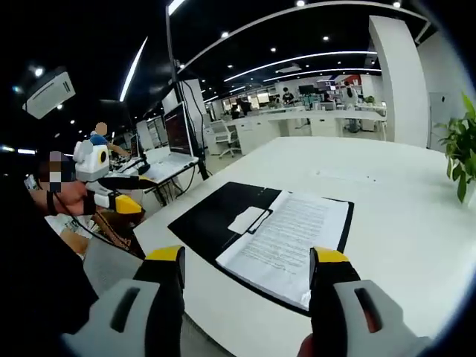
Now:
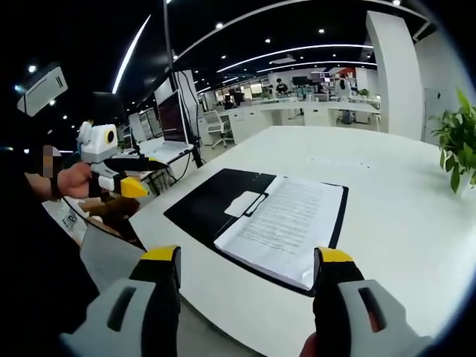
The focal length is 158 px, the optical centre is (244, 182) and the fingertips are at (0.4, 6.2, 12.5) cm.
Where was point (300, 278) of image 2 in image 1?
[300, 299]
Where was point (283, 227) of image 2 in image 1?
[286, 246]
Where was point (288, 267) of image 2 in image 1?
[289, 287]
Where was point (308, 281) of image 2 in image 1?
[308, 301]
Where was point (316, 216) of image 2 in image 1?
[320, 234]
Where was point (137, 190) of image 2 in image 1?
[131, 207]
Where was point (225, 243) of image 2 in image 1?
[227, 261]
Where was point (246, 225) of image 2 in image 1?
[249, 243]
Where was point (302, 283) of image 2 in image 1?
[302, 304]
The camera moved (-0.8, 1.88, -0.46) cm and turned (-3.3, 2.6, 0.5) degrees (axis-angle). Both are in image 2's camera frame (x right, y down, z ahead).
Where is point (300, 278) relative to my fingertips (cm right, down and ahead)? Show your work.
Match in image 1: (300, 299)
Lens distortion: too large to triangulate
Depth ≈ 20.5 cm
Right of the camera ≈ 8.9 cm
Down from the camera ≈ 15.3 cm
Offset = (right, down, depth) - fingertips = (8.9, 15.3, 20.5) - (0.4, 6.2, 12.5) = (8.5, 9.1, 8.0) cm
Between the fingers? no
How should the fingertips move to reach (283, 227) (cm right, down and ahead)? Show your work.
Match in image 1: (286, 246)
Lens distortion: small
Without the rotation = (286, 246) rotated by (3.3, -2.6, -0.5) degrees = (278, 235)
Shift in y = 235 - 227 = 8 px, too small to triangulate
Depth ≈ 31.4 cm
Right of the camera ≈ 8.3 cm
Down from the camera ≈ 9.6 cm
Offset = (right, down, depth) - fingertips = (8.3, 9.6, 31.4) - (0.4, 6.2, 12.5) = (7.9, 3.4, 18.9) cm
Between the fingers? no
